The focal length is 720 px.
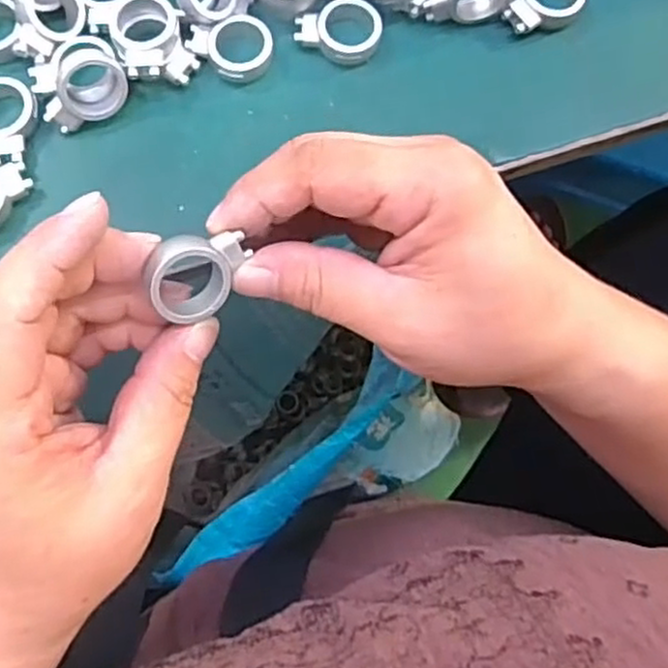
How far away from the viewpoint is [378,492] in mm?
896

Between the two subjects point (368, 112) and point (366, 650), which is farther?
point (368, 112)

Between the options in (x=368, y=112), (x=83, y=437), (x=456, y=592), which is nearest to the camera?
(x=83, y=437)

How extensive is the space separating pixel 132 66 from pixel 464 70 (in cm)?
13.2

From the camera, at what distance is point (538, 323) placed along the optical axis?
21.6 cm

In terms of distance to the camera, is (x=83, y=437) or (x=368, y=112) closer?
(x=83, y=437)

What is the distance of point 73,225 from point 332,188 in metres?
0.07

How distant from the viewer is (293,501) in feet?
1.20

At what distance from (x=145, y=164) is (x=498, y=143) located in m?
0.14

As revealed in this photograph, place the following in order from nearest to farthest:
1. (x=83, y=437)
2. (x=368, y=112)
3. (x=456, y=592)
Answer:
(x=83, y=437) < (x=456, y=592) < (x=368, y=112)

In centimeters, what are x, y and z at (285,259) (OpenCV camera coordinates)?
(-1.5, -2.4, 21.6)

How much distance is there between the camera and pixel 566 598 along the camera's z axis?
0.750 ft

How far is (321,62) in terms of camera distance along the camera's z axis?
27.6 centimetres

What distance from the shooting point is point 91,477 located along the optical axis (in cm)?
20.3

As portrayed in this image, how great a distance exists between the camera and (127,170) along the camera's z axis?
0.26m

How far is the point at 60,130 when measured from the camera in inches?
10.23

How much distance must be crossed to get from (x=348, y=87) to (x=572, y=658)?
198 mm

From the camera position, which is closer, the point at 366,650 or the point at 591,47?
the point at 366,650

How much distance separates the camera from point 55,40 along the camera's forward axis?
0.26m

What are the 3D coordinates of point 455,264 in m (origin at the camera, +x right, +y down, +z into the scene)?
(0.033, -0.021, 0.203)

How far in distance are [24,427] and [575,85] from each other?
24.0 cm

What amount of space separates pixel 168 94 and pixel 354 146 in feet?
0.36

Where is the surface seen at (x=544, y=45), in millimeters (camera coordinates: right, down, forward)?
(85, -119, 288)
